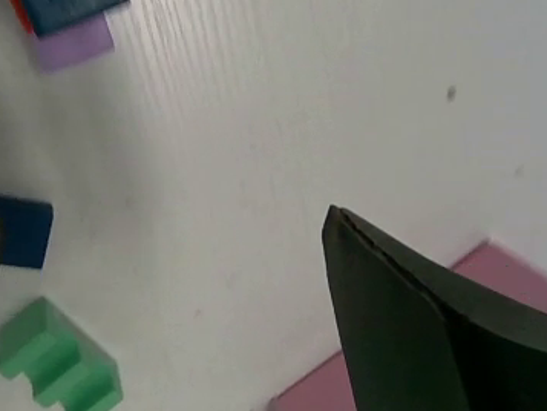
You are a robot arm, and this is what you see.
Operator: Measure longest side of the green block at pixel column 69, row 373. (Unit: cm) Digits only.
Robot: 6.5
Operator: What's the minimum gripper opening that fits around the green block at pixel column 69, row 373 in cm? Digits only.
Robot: 3.6
